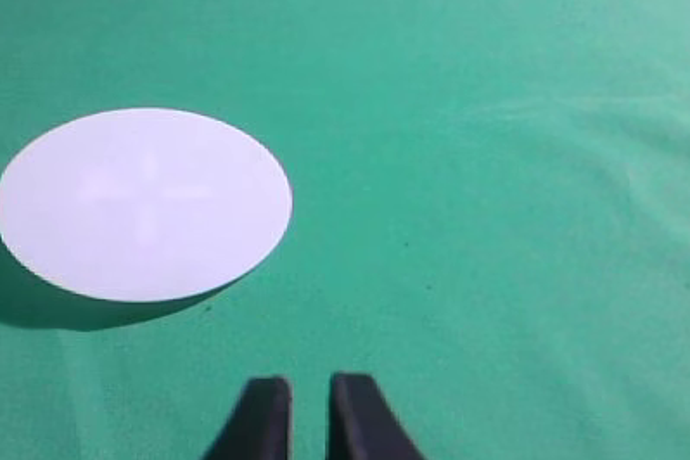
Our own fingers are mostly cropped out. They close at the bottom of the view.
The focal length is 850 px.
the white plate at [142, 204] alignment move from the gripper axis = Left: 6.7 centimetres and down: 4.8 centimetres.
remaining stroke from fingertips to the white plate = 22.4 centimetres.
